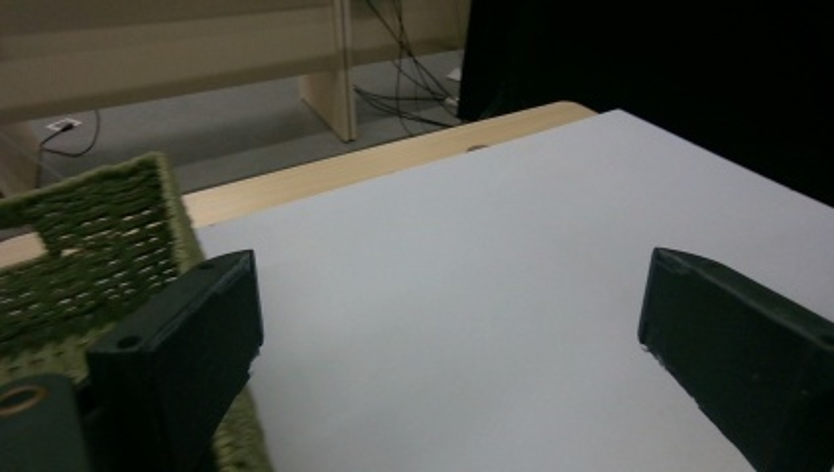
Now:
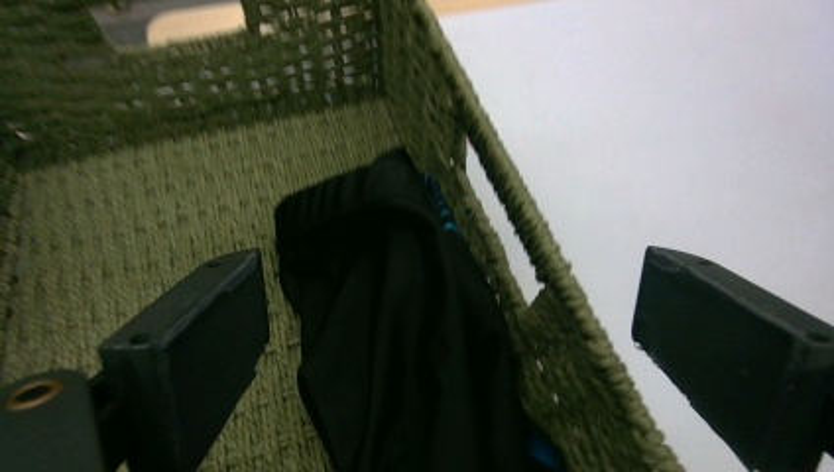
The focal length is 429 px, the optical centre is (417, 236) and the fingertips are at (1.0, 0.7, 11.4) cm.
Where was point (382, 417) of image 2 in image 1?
out of view
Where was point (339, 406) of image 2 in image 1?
out of view
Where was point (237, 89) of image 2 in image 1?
[44, 309]
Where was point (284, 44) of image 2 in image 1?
[91, 262]
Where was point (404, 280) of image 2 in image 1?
out of view
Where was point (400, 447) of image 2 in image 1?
out of view
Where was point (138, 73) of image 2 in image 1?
out of view
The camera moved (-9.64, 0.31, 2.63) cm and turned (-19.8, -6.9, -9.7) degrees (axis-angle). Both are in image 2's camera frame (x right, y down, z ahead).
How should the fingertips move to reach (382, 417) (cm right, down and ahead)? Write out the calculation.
Same point in image 1: out of view, so can't triangulate
Depth by eye ~ 17.0 cm
Right of the camera = (x - centre x) * depth / focal length = (382 - 417) * 17.0 / 429 = -1.4 cm
Down from the camera = (y - centre y) * depth / focal length = (417 - 236) * 17.0 / 429 = 7.2 cm
From the fingertips = (right, down, depth) - fingertips = (-1.4, 7.2, 17.0) - (1.0, 0.7, 11.4) = (-2.4, 6.5, 5.6) cm
Between the fingers? no
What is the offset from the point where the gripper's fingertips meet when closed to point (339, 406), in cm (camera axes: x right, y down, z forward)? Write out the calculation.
Same point in image 1: out of view, so can't triangulate
Depth by eye ~ 17.9 cm
Right of the camera = (x - centre x) * depth / focal length = (339 - 417) * 17.9 / 429 = -3.3 cm
Down from the camera = (y - centre y) * depth / focal length = (406 - 236) * 17.9 / 429 = 7.1 cm
From the fingertips = (right, down, depth) - fingertips = (-3.3, 7.1, 17.9) - (1.0, 0.7, 11.4) = (-4.3, 6.4, 6.5) cm
Between the fingers? no
